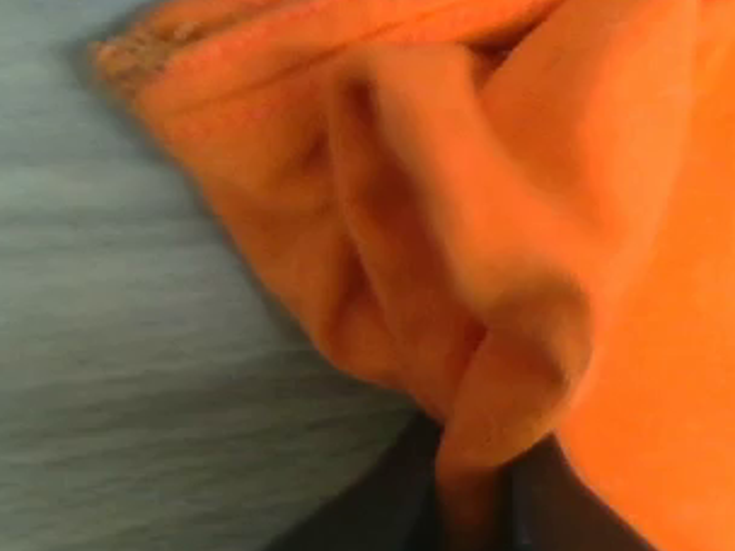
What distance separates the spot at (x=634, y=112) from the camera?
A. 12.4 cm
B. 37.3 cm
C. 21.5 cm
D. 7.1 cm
A

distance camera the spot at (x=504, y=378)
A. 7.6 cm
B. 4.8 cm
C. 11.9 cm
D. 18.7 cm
C

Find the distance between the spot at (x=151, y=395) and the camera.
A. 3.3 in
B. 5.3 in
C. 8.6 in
B

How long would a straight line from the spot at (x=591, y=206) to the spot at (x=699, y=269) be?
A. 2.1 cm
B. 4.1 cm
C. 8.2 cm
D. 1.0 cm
B

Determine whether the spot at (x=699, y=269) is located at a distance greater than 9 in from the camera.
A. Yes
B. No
B

